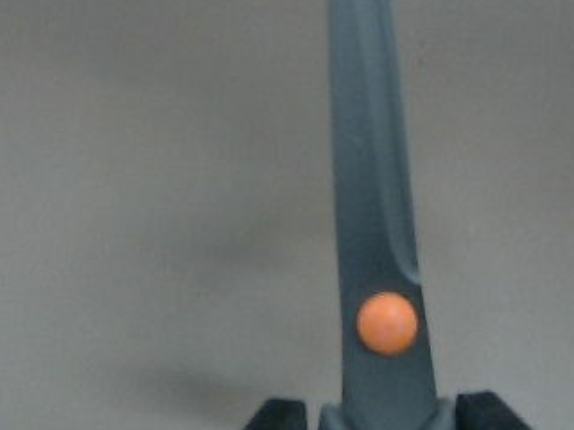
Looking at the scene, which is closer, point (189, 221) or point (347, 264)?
point (347, 264)

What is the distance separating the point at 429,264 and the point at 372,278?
0.078 m

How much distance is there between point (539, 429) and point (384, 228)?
0.110 metres

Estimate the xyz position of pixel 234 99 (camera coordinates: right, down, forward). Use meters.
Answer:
(-0.013, -0.029, 0.210)

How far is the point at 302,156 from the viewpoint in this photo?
21.2cm

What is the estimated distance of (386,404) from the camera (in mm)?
134

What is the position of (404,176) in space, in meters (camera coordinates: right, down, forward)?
(0.021, -0.007, 0.147)

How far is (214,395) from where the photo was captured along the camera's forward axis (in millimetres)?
225

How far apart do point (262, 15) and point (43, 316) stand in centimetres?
9.6

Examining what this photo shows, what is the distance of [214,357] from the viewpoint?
223 mm

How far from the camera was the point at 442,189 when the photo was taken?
0.212 m

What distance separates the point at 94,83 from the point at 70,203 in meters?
0.032

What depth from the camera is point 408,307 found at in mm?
137

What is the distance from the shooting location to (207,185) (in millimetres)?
214

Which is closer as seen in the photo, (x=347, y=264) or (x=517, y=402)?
(x=347, y=264)

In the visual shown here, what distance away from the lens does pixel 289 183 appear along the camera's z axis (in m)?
0.214

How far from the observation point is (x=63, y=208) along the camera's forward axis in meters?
0.217

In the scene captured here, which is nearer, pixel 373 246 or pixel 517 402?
pixel 373 246

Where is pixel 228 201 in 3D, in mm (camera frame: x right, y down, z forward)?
(-15, -4, 215)

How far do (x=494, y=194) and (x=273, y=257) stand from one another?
0.059 meters

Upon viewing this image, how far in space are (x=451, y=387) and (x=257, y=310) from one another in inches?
2.15
